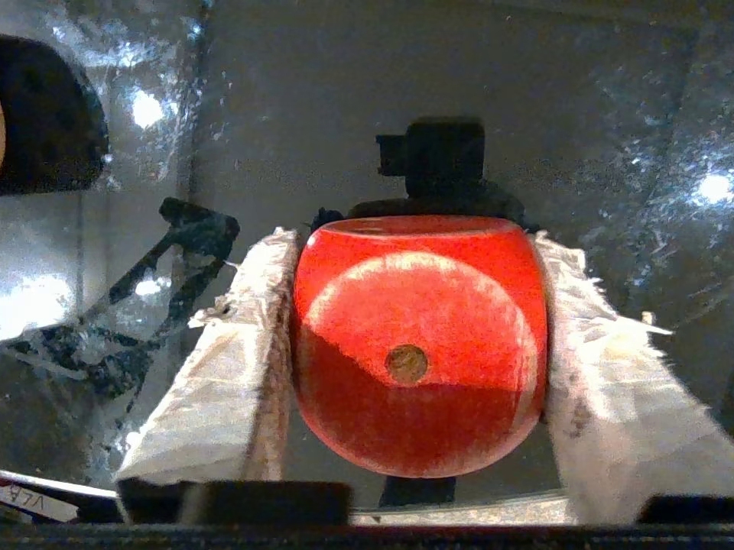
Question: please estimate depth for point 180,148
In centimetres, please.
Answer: It's about 14.9 centimetres away.

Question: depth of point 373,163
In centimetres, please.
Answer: It's roughly 14.3 centimetres from the lens.

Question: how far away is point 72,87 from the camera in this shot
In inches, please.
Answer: Looks like 5.9 inches.

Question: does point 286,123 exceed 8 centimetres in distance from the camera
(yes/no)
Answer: Yes.

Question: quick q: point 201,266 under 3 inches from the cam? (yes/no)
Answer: No.

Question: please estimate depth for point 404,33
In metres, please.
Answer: Maybe 0.135 metres.

